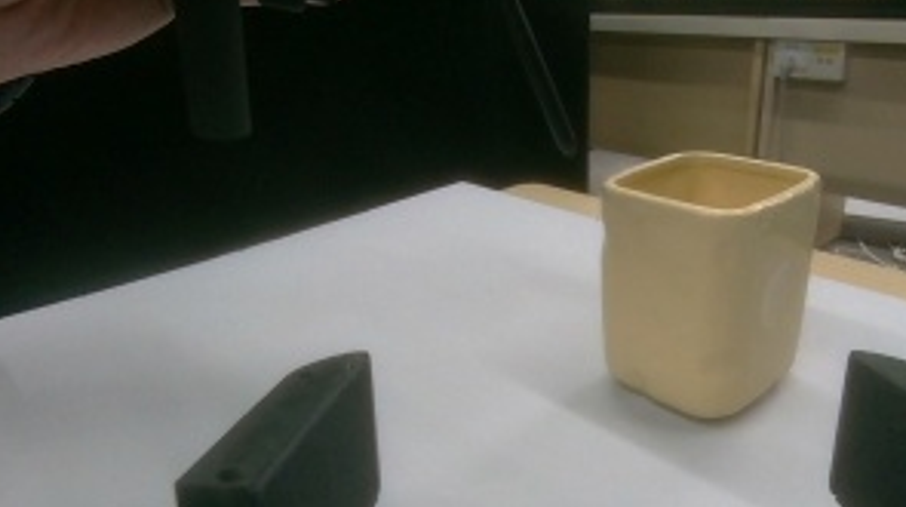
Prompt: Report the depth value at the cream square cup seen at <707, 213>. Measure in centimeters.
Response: 27.4

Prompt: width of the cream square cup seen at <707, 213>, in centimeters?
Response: 9.6

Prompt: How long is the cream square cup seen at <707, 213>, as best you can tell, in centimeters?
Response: 13.8

